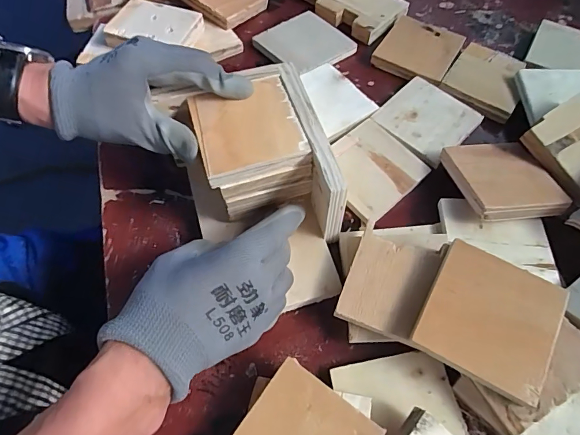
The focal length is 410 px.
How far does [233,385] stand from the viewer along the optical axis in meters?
0.33

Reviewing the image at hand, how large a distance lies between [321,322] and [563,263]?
22.1cm

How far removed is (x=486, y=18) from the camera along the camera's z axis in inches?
21.20

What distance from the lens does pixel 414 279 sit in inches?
12.71

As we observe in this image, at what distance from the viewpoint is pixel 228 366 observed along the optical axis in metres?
0.33

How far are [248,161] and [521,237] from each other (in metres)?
0.25

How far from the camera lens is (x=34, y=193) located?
1206 mm

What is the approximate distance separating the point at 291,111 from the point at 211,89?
6.7cm

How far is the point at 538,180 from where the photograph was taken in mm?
365

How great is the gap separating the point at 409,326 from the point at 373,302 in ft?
0.11

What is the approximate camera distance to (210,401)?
32.1 cm

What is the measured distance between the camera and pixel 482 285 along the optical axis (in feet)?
0.98

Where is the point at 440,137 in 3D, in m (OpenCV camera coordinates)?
(0.160, -0.086, 0.424)

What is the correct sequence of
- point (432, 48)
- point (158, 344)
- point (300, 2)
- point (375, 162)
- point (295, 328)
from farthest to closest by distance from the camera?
1. point (300, 2)
2. point (432, 48)
3. point (375, 162)
4. point (295, 328)
5. point (158, 344)

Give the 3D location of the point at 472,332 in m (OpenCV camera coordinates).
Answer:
(0.131, 0.082, 0.285)

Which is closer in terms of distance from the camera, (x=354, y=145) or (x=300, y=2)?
(x=354, y=145)

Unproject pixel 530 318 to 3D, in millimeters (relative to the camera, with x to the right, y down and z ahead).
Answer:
(175, 74, 288)

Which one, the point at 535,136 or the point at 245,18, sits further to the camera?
the point at 245,18

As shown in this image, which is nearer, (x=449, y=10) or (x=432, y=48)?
(x=432, y=48)

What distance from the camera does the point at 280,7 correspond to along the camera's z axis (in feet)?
1.81

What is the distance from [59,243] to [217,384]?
29.8cm

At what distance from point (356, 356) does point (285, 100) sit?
0.22 metres

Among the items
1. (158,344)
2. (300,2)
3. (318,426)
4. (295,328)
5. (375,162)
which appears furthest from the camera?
(300,2)
